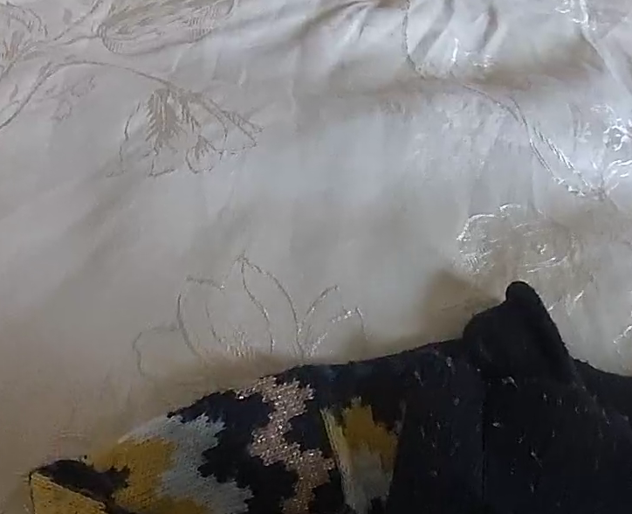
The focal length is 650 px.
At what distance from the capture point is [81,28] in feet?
0.793

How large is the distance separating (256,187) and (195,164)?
0.021 m

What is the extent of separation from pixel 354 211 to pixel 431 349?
52mm

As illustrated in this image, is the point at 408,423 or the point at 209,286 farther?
the point at 209,286

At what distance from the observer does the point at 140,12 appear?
253mm

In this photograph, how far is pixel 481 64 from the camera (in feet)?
0.916

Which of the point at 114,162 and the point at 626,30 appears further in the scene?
the point at 626,30

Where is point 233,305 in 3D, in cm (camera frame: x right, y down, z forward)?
(-2.3, 1.3, 17.8)

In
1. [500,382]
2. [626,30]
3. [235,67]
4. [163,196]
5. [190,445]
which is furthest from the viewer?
[626,30]

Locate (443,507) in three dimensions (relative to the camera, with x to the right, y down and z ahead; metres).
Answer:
(0.028, 0.056, 0.136)

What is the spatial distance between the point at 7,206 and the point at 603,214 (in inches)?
8.44

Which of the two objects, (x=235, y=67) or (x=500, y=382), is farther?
(x=235, y=67)

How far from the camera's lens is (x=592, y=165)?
0.256 m

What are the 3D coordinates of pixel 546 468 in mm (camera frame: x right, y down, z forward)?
(58, 53, 150)

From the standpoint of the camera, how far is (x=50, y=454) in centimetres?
14.4

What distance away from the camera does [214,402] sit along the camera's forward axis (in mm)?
151

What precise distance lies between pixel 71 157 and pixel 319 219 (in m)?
0.084

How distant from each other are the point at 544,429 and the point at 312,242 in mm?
87

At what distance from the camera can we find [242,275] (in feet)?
0.605

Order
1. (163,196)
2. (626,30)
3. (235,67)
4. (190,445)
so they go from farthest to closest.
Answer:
(626,30) → (235,67) → (163,196) → (190,445)

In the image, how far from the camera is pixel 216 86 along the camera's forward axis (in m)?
0.230

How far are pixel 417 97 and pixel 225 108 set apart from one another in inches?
3.00

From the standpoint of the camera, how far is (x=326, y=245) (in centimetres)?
19.7
